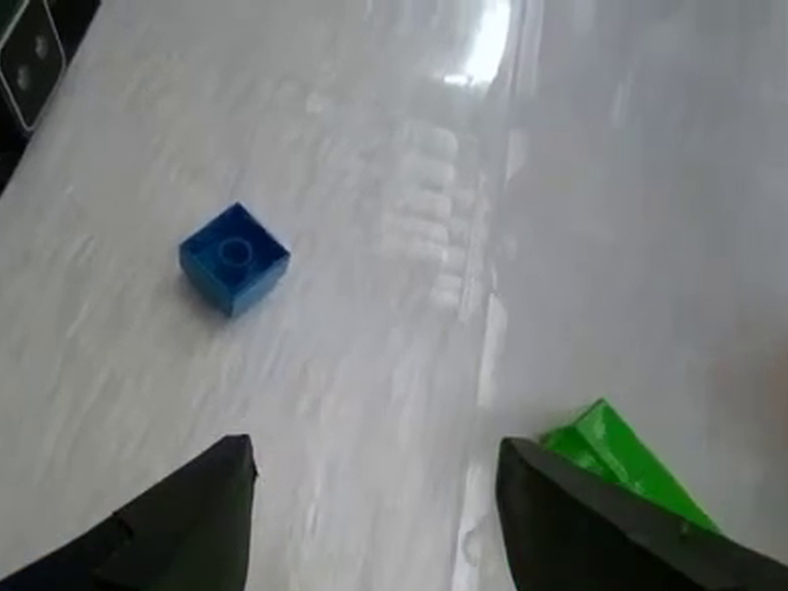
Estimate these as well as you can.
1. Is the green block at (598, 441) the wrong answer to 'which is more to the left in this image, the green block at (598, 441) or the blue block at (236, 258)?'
Yes.
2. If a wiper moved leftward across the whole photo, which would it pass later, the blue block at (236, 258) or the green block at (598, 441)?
The blue block.
